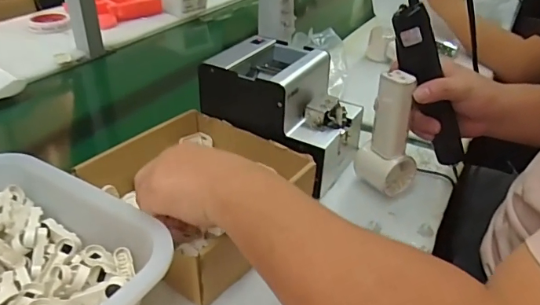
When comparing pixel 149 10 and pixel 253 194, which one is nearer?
pixel 253 194

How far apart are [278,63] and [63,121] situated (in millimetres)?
526

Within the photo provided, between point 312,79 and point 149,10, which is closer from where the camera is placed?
point 312,79

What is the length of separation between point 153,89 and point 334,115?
58.9 centimetres

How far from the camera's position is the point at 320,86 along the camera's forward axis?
58.8cm

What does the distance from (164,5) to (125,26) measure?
0.15m

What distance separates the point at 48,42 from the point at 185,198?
0.81 metres

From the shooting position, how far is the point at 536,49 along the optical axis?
2.606 ft

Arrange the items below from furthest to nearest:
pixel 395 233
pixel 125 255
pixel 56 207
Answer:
pixel 395 233, pixel 56 207, pixel 125 255

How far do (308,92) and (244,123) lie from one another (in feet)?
0.30

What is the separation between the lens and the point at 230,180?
1.154ft

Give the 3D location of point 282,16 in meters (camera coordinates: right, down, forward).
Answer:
(0.020, -0.207, 0.671)

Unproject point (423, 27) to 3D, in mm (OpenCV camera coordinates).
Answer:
(168, -137, 482)

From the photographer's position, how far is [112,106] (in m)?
0.99

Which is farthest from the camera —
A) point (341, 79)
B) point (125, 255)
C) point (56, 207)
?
point (341, 79)

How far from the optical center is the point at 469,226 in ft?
2.19

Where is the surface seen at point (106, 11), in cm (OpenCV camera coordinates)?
(-39.9, -34.3, 107.4)

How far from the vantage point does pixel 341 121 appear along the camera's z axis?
55.5 cm

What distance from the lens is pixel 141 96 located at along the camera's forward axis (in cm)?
101.2

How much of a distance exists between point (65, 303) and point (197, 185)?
0.14m

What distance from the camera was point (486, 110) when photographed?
1.638 ft

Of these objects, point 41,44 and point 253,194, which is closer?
point 253,194

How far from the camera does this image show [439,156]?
1.817 feet
